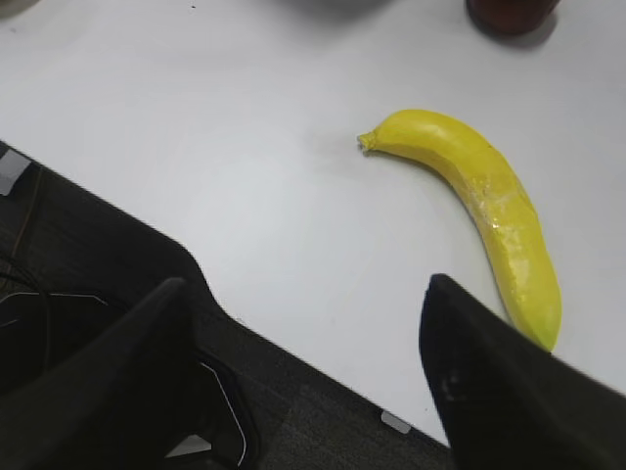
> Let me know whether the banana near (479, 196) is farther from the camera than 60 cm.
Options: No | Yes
No
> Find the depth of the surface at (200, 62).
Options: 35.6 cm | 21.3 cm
35.6 cm
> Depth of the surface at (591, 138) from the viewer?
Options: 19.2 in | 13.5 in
13.5 in
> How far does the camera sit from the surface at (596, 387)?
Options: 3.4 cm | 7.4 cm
7.4 cm
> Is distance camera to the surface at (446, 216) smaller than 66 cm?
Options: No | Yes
Yes
